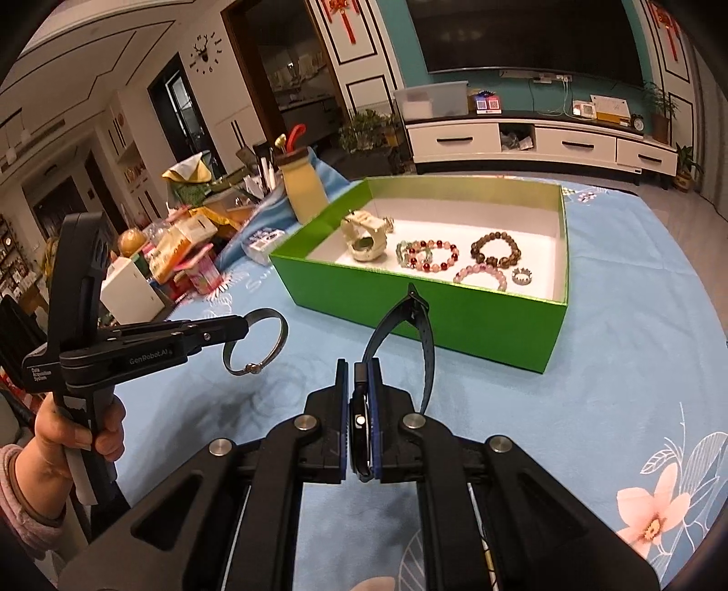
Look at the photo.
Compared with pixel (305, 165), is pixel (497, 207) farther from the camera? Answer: Nope.
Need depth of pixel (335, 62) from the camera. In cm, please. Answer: Approx. 161.0 cm.
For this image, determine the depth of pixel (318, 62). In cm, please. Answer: Approx. 289.6 cm.
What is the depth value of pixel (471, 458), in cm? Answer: Approx. 6.4 cm.
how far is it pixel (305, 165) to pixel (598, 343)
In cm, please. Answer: Approx. 49.8 cm.
